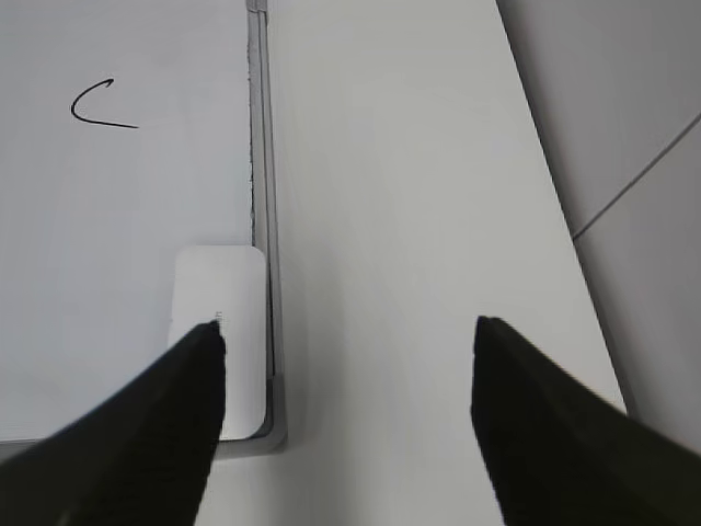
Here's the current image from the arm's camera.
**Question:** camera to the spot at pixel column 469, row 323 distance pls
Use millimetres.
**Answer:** 403 millimetres

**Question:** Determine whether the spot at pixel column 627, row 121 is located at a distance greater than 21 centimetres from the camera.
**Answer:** yes

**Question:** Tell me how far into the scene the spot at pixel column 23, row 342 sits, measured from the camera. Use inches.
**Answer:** 13.7 inches

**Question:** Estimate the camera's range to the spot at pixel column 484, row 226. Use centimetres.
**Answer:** 44.5 centimetres

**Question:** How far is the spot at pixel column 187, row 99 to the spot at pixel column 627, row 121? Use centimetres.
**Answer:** 35.0 centimetres

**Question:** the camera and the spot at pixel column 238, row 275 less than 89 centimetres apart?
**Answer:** yes

